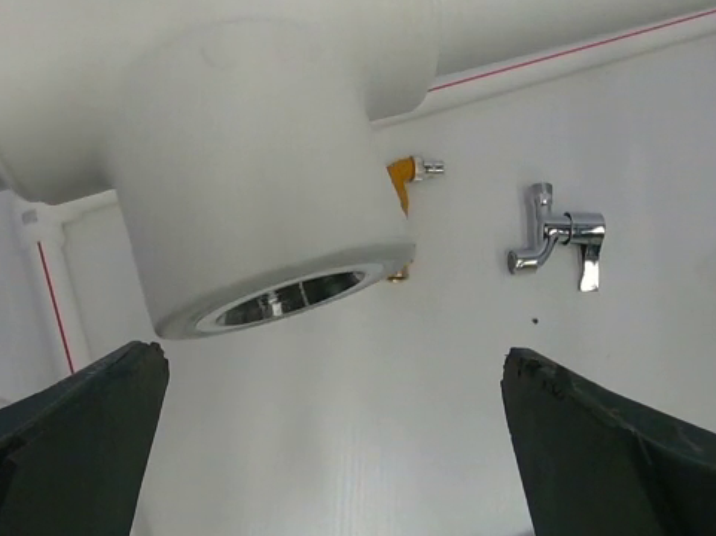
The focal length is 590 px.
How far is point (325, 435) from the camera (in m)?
0.44
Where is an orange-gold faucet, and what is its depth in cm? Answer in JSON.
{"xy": [411, 171], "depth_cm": 48.7}
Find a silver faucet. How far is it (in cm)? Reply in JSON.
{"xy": [555, 234], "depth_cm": 48.3}
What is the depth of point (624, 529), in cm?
8.7
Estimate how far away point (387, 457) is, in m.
0.44
